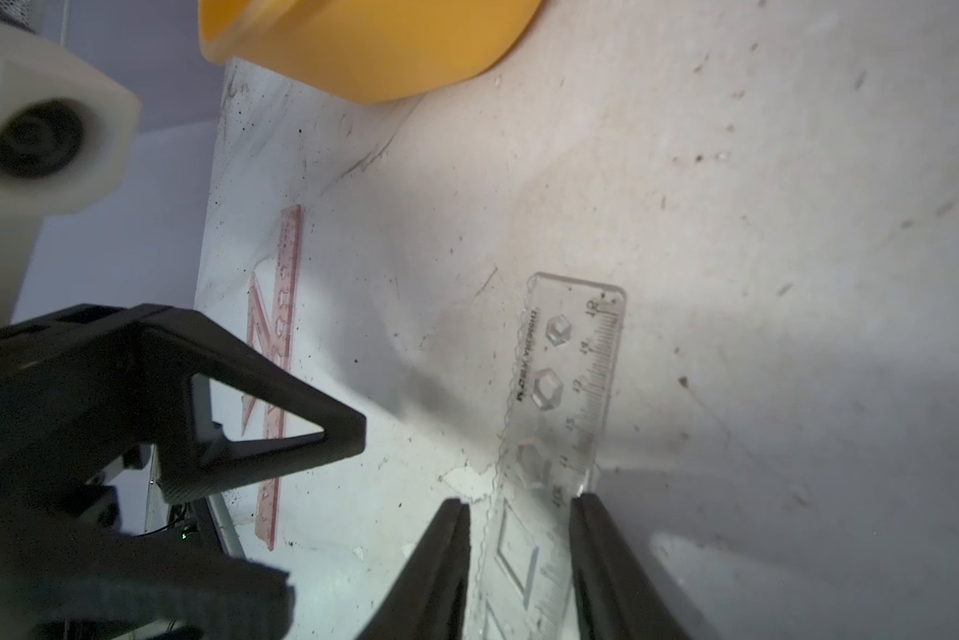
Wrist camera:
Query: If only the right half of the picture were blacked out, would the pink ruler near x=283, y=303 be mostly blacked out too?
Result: no
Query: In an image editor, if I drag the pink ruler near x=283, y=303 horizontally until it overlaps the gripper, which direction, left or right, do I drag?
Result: right
